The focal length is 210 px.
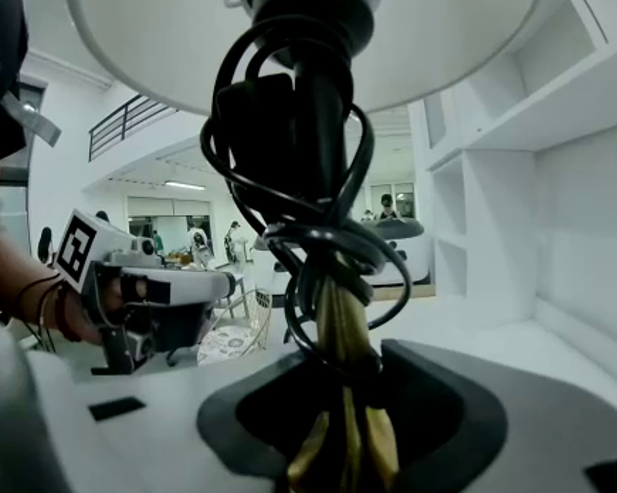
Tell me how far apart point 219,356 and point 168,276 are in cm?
112.3

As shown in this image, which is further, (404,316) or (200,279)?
(404,316)

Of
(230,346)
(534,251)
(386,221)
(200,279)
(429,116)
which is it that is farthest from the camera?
(386,221)

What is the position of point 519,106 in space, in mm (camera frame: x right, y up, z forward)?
(307, 211, 186)

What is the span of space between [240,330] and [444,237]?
4.115 feet

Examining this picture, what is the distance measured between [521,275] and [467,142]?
0.390 metres

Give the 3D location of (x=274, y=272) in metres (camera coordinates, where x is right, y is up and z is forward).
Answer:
(-0.221, -0.169, 1.395)

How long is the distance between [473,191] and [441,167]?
0.205 metres

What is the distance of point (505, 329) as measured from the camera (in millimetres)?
412

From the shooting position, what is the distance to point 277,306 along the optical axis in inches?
55.48

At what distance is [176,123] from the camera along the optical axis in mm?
2637

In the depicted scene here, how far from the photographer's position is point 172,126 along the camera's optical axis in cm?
266.6

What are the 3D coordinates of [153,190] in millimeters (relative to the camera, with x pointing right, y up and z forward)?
(-3978, 1351, 4931)

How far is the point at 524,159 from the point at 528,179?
5.5 cm

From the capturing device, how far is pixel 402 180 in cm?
358.2

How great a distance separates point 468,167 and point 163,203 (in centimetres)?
617.9

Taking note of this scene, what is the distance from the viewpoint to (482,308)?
0.446 m

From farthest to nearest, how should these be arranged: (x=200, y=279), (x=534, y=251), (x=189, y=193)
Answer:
(x=189, y=193)
(x=534, y=251)
(x=200, y=279)

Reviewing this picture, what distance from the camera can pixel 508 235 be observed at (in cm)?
40.2

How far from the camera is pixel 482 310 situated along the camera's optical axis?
446 mm

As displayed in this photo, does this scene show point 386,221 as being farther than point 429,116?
Yes

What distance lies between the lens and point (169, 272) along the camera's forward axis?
0.184 meters

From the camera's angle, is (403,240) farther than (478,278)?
Yes
